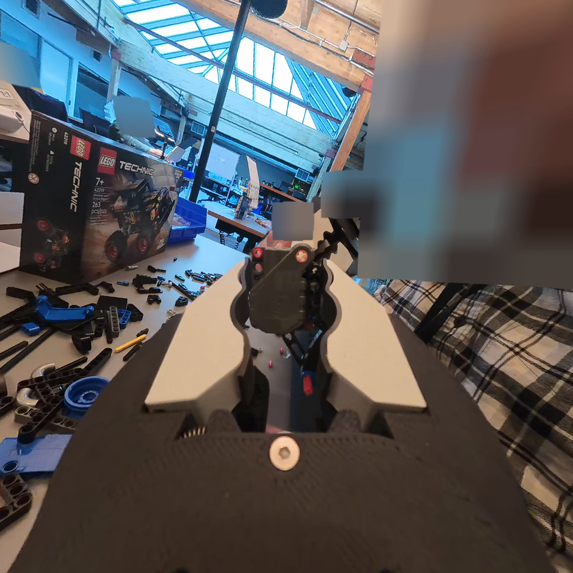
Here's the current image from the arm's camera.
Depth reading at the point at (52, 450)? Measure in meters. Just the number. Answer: 0.16
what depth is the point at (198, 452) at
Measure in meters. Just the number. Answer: 0.05
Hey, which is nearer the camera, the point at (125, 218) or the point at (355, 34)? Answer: point at (125, 218)
